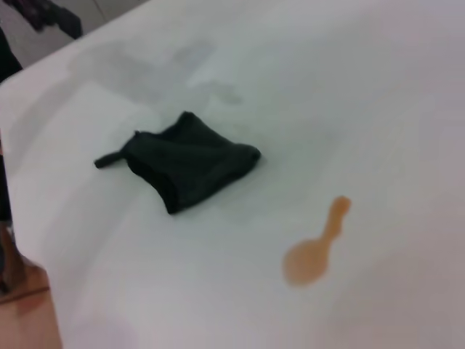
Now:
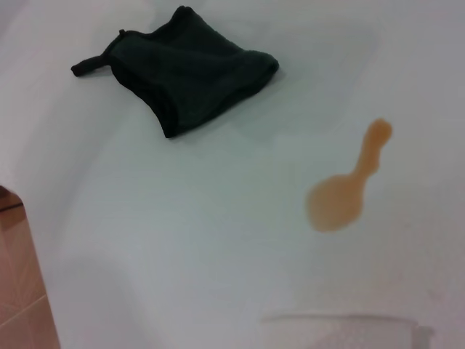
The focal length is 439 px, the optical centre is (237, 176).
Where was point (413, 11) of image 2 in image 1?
[367, 110]
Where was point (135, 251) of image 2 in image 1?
[140, 310]
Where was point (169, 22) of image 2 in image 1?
[174, 124]
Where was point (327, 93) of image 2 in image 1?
[300, 175]
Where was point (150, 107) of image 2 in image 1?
[156, 190]
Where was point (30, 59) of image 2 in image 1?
[60, 156]
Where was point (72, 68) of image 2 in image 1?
[94, 162]
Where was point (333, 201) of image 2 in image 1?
[305, 262]
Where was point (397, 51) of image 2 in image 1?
[354, 141]
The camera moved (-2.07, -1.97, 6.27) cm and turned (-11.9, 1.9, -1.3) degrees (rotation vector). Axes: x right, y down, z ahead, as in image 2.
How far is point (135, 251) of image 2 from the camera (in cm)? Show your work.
Same point in image 1: (140, 310)
Lens distortion: small
Corrected for the turn = (140, 310) rotated by (11.9, -1.9, 1.3) degrees = (127, 213)
Shift in y = 213 - 251 = -38 px
Pixels from centre = 213 - 176 = 37 px
Depth = (focal length × move down - pixels from centre × move ahead) / shift = (439 × (-1.97) - 37 × 6.27) / (-38) = (-864.83 - 231.99) / (-38) = -1096.82 / (-38) = 28.9 cm
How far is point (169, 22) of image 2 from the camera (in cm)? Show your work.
Same point in image 1: (174, 124)
Lens distortion: small
Corrected for the turn = (174, 124) rotated by (11.9, -1.9, 1.3) degrees = (158, 26)
Shift in x = 158 - 169 = -11 px
Pixels from centre = 158 - 237 = -79 px
Depth = (focal length × move right - pixels from centre × move ahead) / shift = (439 × (-2.07) - (-79) × 6.27) / (-11) = (-908.73 - (-495.33)) / (-11) = -413.4 / (-11) = 37.6 cm
